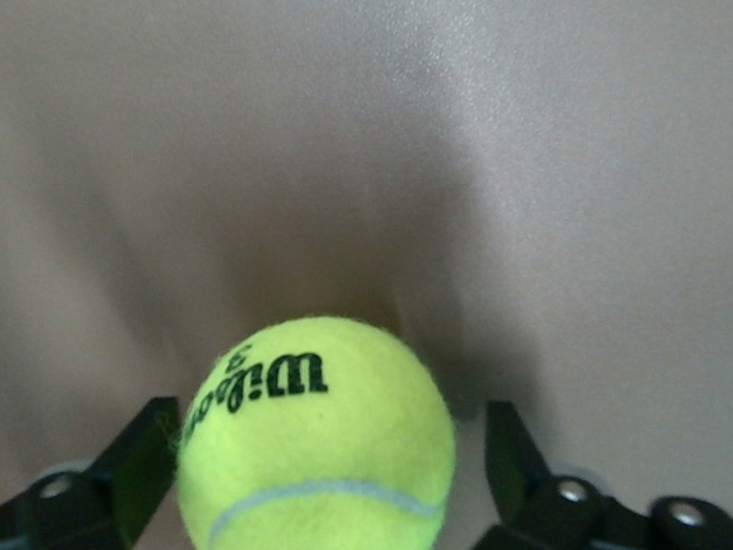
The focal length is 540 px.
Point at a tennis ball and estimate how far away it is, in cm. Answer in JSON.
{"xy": [317, 447], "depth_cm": 11.0}
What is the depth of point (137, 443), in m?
0.12
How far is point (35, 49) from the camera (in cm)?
14.8
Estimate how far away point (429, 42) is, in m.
0.15
